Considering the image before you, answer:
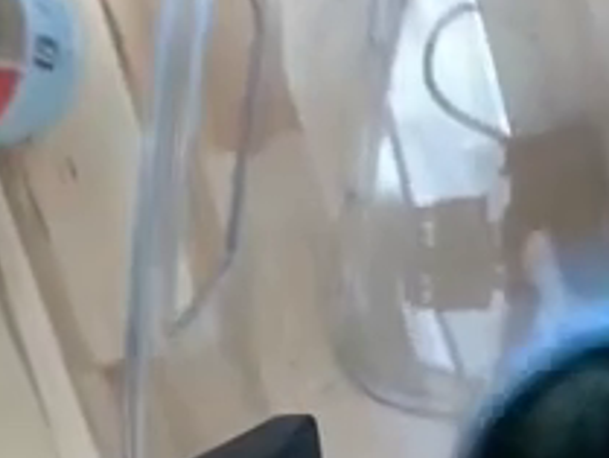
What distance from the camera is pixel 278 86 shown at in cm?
28.4

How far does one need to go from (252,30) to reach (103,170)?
5.9 centimetres

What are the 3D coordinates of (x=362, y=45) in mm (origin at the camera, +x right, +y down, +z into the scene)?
(17, -52, 277)

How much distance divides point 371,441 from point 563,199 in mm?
92

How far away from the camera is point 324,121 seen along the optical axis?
28.1cm

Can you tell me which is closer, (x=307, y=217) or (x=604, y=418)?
(x=604, y=418)

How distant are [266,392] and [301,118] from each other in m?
0.081

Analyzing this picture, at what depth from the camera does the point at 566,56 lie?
26.2 centimetres

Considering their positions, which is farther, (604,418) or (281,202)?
(281,202)

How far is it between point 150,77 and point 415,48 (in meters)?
0.076

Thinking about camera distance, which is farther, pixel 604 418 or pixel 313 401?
pixel 313 401

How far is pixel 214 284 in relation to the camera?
29.3cm

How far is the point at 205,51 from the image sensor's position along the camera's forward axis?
288 millimetres

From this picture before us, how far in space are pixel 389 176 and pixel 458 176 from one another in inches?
0.79

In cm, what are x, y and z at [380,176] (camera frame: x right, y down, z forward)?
(2.2, -1.5, 27.8)

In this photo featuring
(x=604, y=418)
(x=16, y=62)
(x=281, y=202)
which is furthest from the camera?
(x=281, y=202)

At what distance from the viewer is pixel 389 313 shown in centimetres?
28.0

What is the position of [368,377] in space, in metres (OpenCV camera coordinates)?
(0.019, 0.044, 0.283)

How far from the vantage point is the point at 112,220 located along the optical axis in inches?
11.76

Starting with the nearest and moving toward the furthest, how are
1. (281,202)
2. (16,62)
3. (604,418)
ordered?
(604,418) < (16,62) < (281,202)

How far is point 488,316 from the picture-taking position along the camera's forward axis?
27.3cm

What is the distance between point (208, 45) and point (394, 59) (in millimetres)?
53

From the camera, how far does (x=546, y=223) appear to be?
26.7cm
